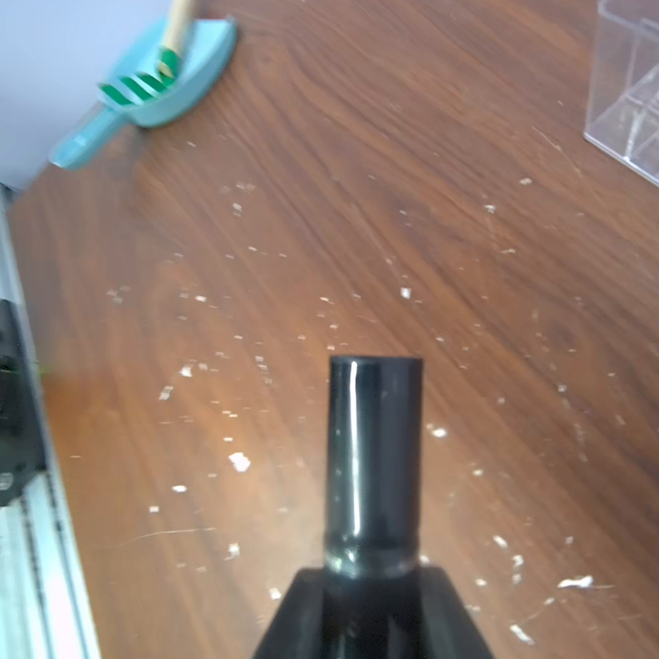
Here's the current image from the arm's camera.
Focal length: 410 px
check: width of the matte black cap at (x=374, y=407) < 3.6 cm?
yes
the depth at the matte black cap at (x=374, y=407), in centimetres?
It's 9.0 cm away.
